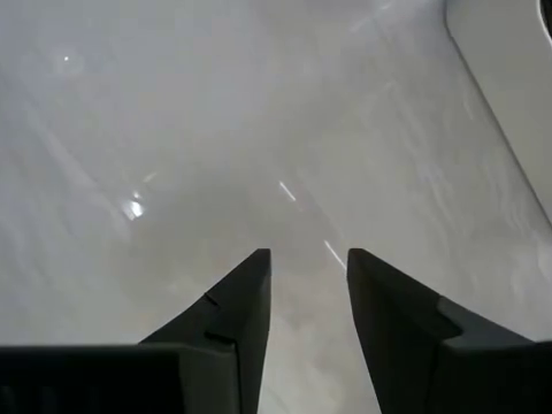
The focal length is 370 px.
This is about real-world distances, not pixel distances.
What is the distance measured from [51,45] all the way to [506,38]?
22.6 cm

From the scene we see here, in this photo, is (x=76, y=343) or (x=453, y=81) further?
(x=453, y=81)

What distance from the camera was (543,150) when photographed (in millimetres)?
200

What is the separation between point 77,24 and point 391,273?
195 millimetres

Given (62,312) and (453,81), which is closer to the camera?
(62,312)

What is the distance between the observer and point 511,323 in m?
0.223

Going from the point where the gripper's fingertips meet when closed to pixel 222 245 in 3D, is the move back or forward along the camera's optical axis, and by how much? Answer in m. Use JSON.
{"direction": "forward", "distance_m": 0.092}

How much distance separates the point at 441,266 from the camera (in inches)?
8.55

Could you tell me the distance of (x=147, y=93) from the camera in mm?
195

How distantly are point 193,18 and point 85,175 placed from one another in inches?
3.88

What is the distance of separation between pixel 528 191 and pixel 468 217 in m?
0.043

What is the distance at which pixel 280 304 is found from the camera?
206 millimetres

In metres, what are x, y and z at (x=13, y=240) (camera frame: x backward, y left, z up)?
(-0.188, 0.130, -0.017)

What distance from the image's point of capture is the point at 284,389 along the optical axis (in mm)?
206

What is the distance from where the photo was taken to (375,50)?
8.30 inches

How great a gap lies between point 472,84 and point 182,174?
0.573 ft

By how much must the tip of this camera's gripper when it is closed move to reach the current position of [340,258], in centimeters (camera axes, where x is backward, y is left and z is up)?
(-10.1, -2.3, -1.0)

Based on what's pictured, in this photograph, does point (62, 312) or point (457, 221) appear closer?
point (62, 312)

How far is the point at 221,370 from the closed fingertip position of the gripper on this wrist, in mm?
69

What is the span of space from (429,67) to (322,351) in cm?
17.3

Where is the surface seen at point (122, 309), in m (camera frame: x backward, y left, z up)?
(-0.195, 0.079, -0.053)

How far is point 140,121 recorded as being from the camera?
0.195 metres

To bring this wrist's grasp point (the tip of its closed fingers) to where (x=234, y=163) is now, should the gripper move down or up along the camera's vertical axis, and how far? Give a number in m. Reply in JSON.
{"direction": "up", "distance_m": 0.042}

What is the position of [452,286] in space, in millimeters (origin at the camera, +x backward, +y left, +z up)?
(-218, -104, -47)

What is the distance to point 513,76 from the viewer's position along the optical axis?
191mm
